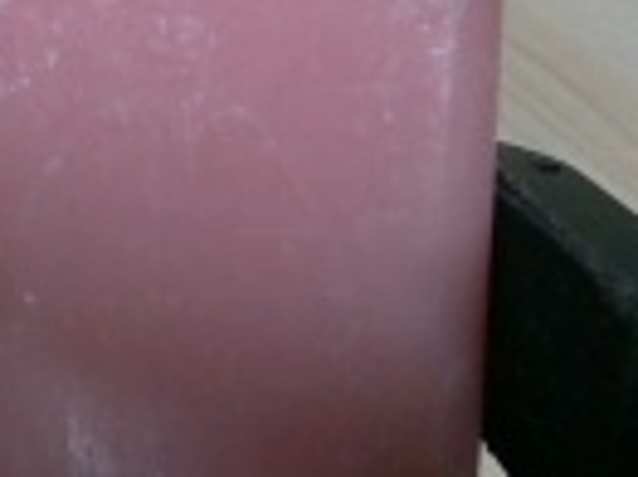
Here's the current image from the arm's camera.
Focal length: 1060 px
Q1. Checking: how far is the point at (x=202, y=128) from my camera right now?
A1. 79 mm

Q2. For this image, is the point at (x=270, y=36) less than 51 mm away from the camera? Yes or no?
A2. no

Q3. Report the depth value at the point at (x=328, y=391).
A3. 85 mm

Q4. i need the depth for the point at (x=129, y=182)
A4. 79 mm

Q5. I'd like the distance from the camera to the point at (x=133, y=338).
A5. 82 mm

